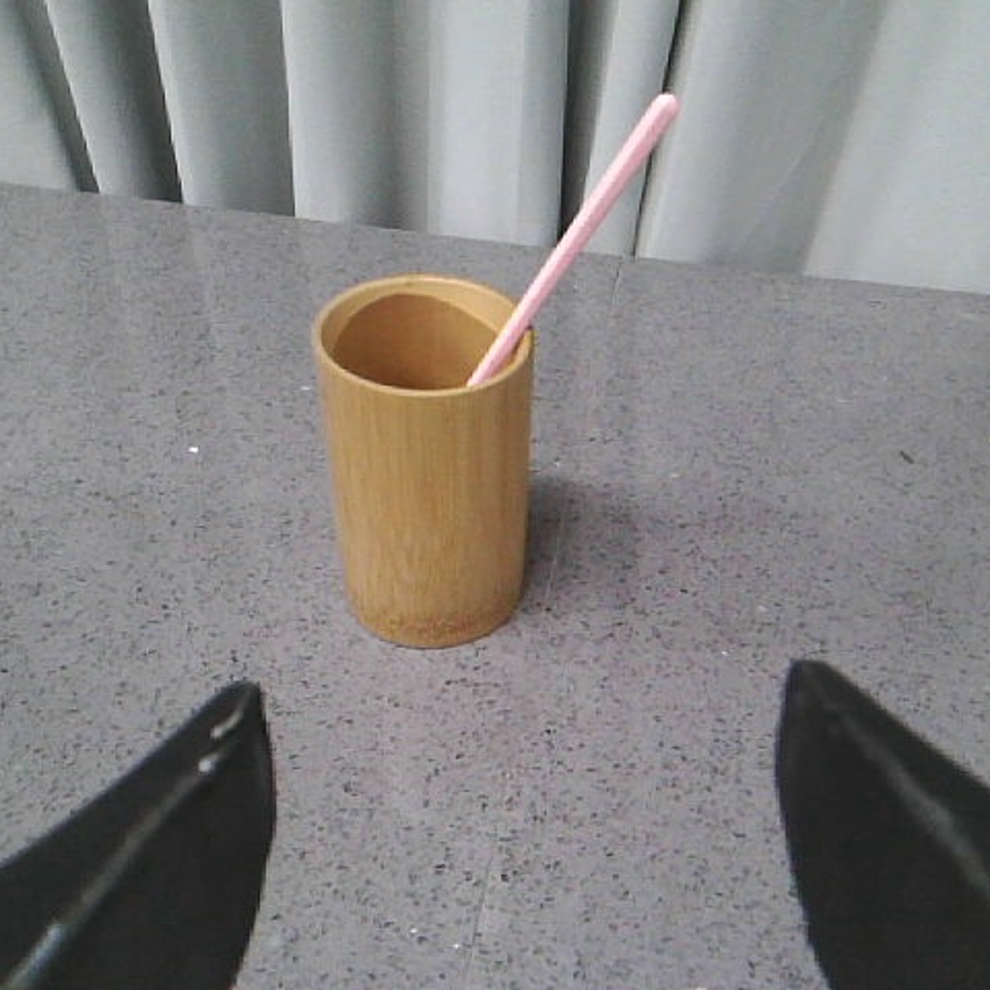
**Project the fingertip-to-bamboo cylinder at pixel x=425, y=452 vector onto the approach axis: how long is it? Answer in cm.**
approximately 22.7cm

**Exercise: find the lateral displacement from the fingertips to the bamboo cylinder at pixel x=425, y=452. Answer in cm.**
left by 3.6cm

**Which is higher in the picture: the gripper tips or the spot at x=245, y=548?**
the spot at x=245, y=548

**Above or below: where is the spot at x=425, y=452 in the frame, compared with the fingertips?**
above

